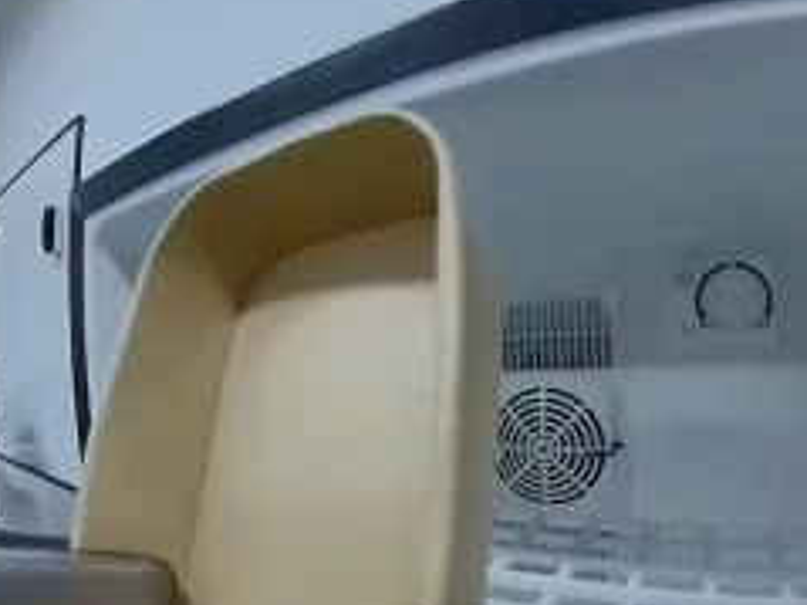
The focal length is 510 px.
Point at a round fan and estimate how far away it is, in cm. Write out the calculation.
Location: (548, 444)
Opposite edges: (557, 386), (557, 505)
Apparent span = 505 − 386 = 119 px
Actual span ≈ 8.1 cm
Depth = focal length × actual span ÷ apparent span = 510 × 8.1 ÷ 119 = 34.7 cm
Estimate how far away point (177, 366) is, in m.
0.154
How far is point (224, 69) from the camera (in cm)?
91.3
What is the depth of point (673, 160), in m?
0.177
